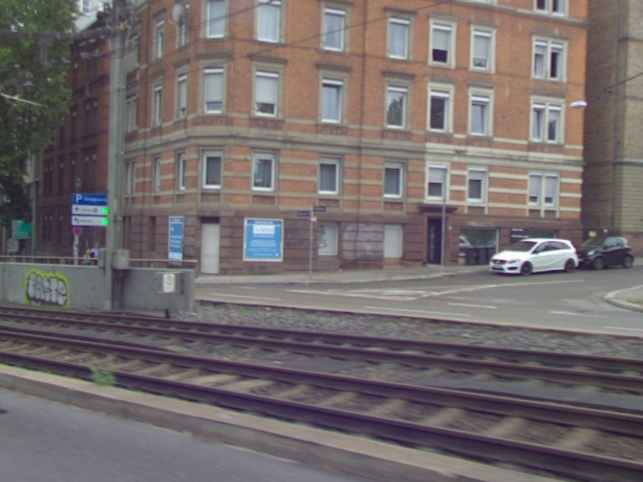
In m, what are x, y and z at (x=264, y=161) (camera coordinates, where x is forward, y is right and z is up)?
(34.09, -2.63, 3.61)

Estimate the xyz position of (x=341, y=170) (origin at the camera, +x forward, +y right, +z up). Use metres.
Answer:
(35.13, 0.92, 3.30)

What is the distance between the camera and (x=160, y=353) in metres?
11.4

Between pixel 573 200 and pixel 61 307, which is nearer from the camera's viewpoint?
pixel 61 307

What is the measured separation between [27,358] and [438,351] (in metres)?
6.47

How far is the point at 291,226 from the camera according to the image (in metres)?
33.9

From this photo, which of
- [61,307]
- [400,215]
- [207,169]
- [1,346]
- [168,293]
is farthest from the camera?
[400,215]

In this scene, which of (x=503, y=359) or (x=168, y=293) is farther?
(x=168, y=293)

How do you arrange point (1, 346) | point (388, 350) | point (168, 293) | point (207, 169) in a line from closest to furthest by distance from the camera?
point (388, 350), point (1, 346), point (168, 293), point (207, 169)

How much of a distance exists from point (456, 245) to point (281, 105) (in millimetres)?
11263

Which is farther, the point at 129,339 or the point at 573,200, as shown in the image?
the point at 573,200

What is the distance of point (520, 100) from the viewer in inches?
1534

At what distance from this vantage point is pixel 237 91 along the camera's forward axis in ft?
108

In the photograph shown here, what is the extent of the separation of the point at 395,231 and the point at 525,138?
9120 mm

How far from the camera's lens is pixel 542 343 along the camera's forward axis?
1190 centimetres

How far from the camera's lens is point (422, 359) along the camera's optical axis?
36.1 feet

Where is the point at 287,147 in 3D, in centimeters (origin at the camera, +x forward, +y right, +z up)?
(3386, -158, 419)

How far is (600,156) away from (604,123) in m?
1.83

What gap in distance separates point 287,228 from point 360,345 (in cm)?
2193

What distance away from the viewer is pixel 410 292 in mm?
26058

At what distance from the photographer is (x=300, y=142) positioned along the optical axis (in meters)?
34.0

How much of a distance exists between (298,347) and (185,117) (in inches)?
979

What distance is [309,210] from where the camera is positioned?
3437 cm
